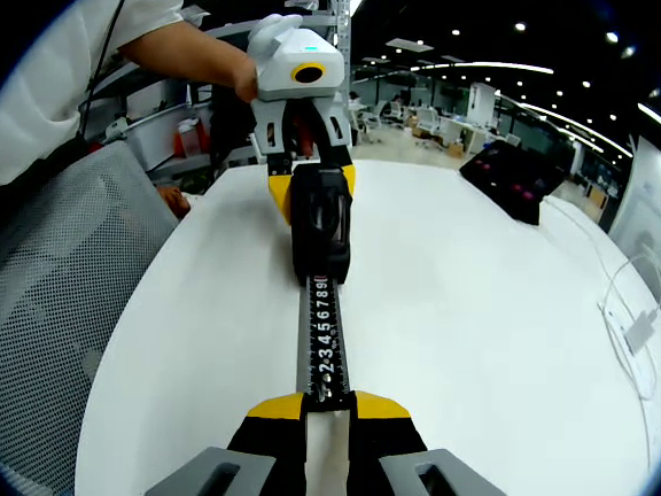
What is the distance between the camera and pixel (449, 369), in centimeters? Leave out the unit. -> 13.5
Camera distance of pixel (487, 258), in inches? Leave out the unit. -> 9.2
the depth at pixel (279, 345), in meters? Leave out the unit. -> 0.150
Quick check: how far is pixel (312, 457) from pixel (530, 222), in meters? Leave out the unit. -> 0.462
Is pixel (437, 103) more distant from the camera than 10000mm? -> No.
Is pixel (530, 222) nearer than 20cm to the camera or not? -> No.
